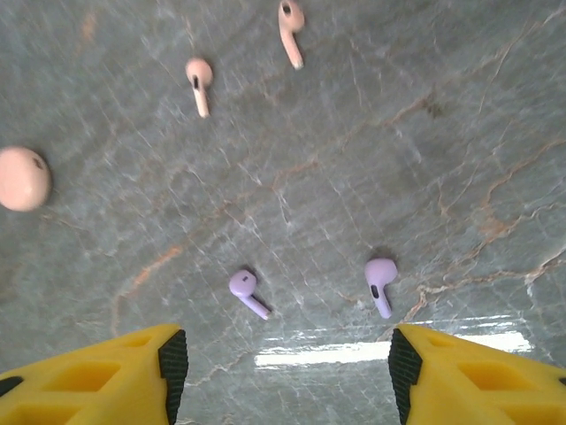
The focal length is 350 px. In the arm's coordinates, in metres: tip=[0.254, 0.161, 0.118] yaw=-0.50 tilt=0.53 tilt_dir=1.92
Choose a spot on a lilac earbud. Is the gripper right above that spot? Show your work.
Lilac earbud: at (380, 270)
Spot straight below the gripper: (363, 255)
Error right in the image ≈ 0.011 m
Error up in the image ≈ -0.004 m
Image right, in the arm's axes = (cos(yaw), sin(yaw)) = (cos(-0.50), sin(-0.50)) = (0.878, -0.479)
Image up, in the arm's axes = (-sin(yaw), cos(yaw)) = (0.479, 0.878)
Move = error right × image right + error up × image up = 0.011 × (0.878, -0.479) + (-0.004) × (0.479, 0.878) = (0.008, -0.009) m
New position = tip + move = (0.254, 0.161) + (0.008, -0.009) = (0.262, 0.152) m
Length of the move = √(0.008² + (-0.009)²) = 0.012 m
Lined up (within 0.02 m)? 0.012 < 0.02, so yes
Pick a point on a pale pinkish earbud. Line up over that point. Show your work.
Pale pinkish earbud: at (292, 18)
Spot straight below the gripper: (363, 255)
Error right in the image ≈ -0.035 m
Error up in the image ≈ 0.123 m
Image right, in the arm's axes = (cos(yaw), sin(yaw)) = (cos(-0.50), sin(-0.50)) = (0.878, -0.479)
Image up, in the arm's axes = (-sin(yaw), cos(yaw)) = (0.479, 0.878)
Move = error right × image right + error up × image up = -0.035 × (0.878, -0.479) + 0.123 × (0.479, 0.878) = (0.028, 0.125) m
New position = tip + move = (0.254, 0.161) + (0.028, 0.125) = (0.282, 0.286) m
Length of the move = √(0.028² + 0.125²) = 0.128 m
Already lined up (within 0.02 m)? 0.128 ≥ 0.02, so no
